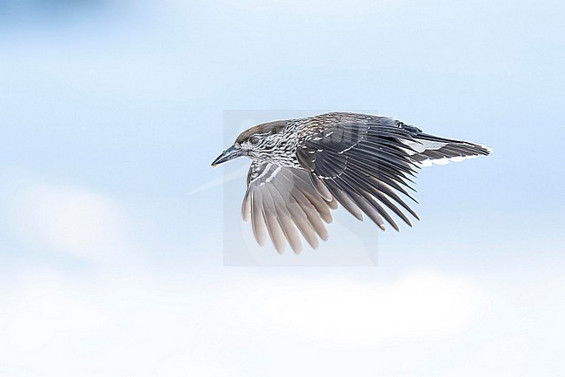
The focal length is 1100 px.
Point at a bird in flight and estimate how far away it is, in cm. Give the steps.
Pixel: (335, 172)
Edge pixels: (212, 164), (488, 149)
Size in pixels = √((488 - 212)² + (164 - 149)²) = 276 px
Actual size ≈ 33.0 cm
Depth = focal length × actual size / size in pixels = 1100 × 33.0 / 276 = 131.5 cm
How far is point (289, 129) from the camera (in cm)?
133.2
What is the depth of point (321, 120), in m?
1.33
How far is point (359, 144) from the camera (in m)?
1.26
